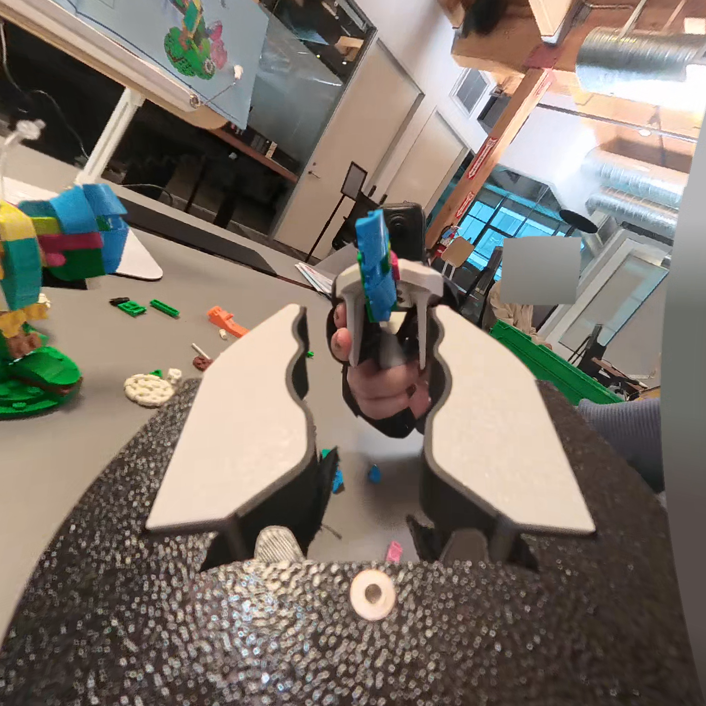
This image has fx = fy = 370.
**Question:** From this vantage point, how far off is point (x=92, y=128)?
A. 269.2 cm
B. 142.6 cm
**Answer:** B

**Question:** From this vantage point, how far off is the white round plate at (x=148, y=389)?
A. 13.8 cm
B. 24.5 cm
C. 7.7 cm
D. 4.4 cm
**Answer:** B

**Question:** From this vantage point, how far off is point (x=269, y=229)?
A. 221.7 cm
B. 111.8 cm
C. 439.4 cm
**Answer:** C

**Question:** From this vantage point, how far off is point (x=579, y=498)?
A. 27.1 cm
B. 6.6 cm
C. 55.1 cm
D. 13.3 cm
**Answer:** B

